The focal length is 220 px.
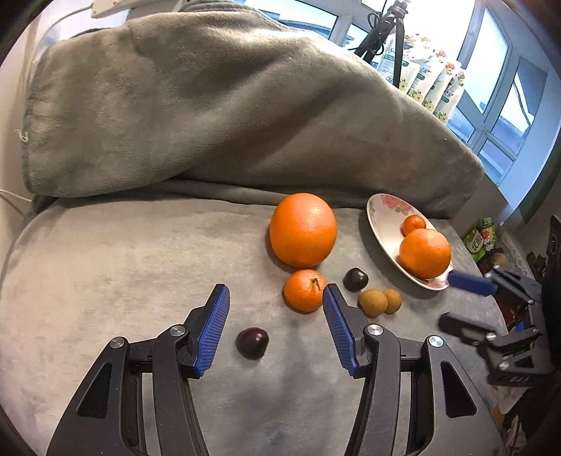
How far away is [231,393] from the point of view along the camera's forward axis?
11.6cm

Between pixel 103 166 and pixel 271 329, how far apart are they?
222 millimetres

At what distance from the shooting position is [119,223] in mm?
175

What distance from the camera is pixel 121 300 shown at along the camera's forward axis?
132 millimetres

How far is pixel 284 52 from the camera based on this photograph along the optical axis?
141 millimetres

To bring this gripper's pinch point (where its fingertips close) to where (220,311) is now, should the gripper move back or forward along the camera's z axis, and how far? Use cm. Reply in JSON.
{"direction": "back", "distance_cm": 3.1}

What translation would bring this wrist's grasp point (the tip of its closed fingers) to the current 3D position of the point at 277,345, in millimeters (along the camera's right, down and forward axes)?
(2, 53, 22)

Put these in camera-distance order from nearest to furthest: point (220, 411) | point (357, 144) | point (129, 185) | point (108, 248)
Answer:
point (220, 411), point (108, 248), point (129, 185), point (357, 144)

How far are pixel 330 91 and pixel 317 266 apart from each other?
0.181m

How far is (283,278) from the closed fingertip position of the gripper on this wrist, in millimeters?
67

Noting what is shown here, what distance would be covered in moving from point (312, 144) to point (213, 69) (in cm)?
13.1

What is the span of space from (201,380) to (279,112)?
229mm

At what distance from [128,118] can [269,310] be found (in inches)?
8.42

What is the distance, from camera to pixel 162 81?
0.438 ft

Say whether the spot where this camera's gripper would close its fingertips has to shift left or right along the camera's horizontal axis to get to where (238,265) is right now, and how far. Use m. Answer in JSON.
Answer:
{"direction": "left", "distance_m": 0.034}

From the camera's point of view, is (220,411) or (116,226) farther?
(116,226)

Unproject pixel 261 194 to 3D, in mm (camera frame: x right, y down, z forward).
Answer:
(-18, -46, 259)

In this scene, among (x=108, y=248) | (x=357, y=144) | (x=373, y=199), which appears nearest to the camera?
(x=108, y=248)

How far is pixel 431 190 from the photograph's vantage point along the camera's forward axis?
0.335m

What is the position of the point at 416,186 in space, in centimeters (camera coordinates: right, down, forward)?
(25.3, -8.3, 32.2)

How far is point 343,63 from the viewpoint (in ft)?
0.533

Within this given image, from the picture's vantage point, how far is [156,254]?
0.559ft

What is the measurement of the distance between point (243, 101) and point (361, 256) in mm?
213

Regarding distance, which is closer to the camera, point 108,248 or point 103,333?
point 103,333

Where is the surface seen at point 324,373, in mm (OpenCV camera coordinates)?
(39, 113, 143)

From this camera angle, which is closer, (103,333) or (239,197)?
(103,333)

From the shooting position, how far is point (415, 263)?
0.716ft
